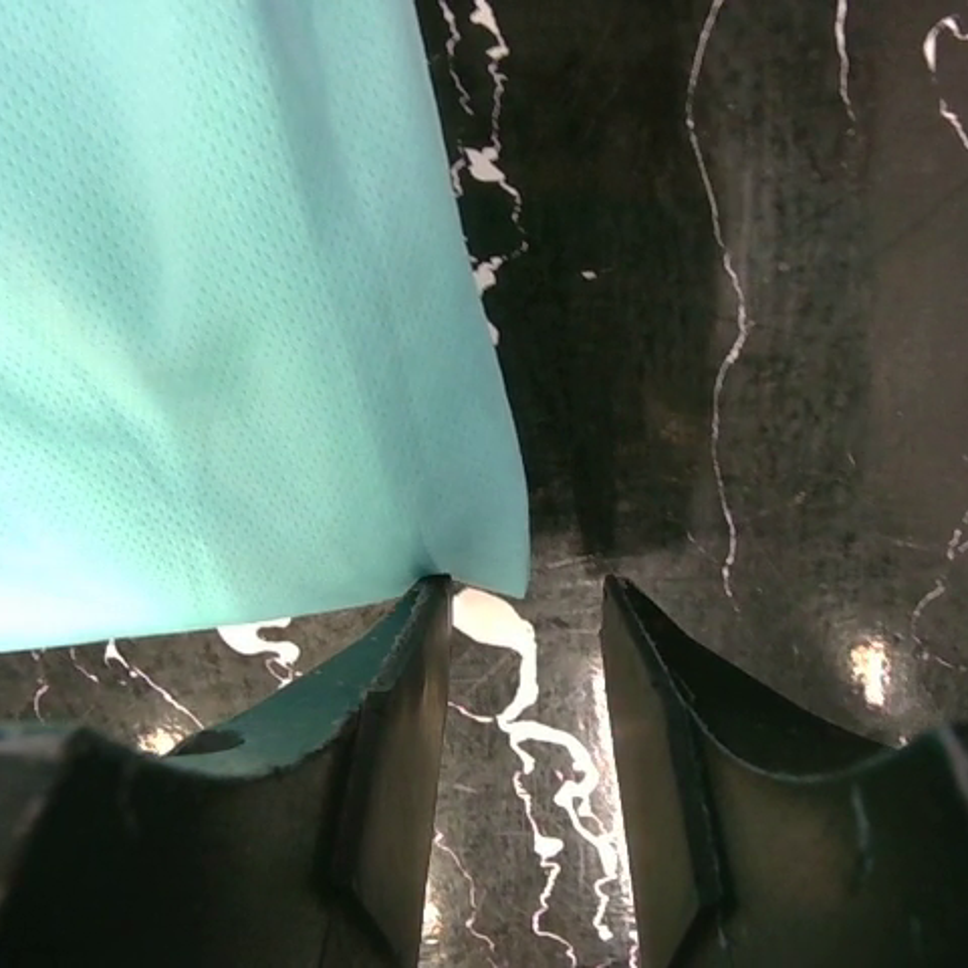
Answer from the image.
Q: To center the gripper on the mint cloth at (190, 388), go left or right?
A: Left
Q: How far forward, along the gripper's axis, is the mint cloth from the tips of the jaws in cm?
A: 1.6 centimeters
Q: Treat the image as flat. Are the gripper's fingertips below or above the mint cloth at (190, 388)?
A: Below
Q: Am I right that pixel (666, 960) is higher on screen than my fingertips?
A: No
